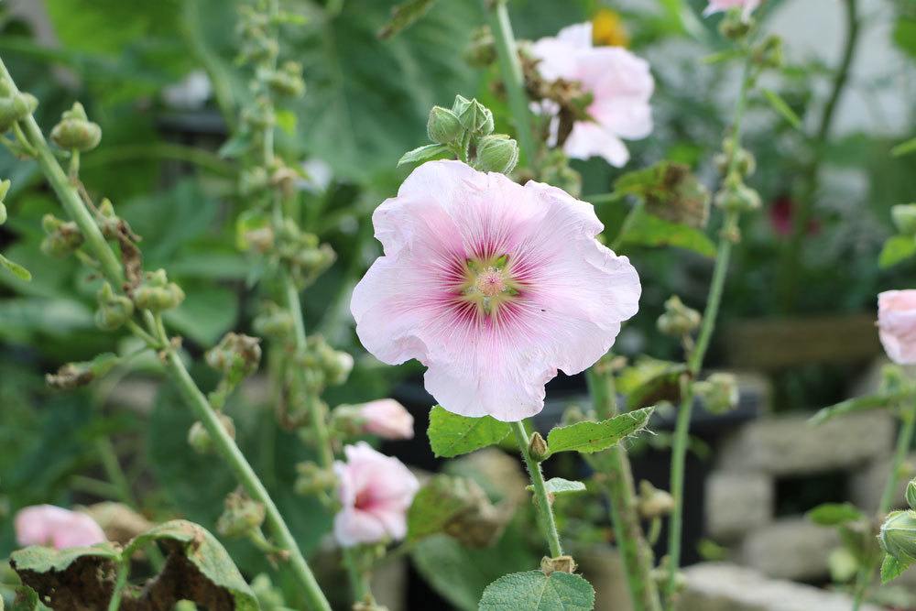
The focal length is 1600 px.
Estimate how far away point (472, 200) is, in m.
0.529
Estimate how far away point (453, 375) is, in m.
0.528
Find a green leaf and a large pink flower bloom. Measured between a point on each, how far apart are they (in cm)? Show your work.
Green leaf: at (597, 432), depth ≈ 52.4 cm
Large pink flower bloom: at (491, 288), depth ≈ 55.8 cm
Gap in the image plane ≈ 5.9 cm
Depth gap = 55.8 - 52.4 = 3.4 cm
Straight-line distance = √(gap in the image plane² + depth gap²) = √(5.9² + 3.4²) = 6.8 cm
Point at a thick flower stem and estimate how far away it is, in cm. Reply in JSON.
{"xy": [539, 492], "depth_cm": 53.1}
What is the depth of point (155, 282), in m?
0.618
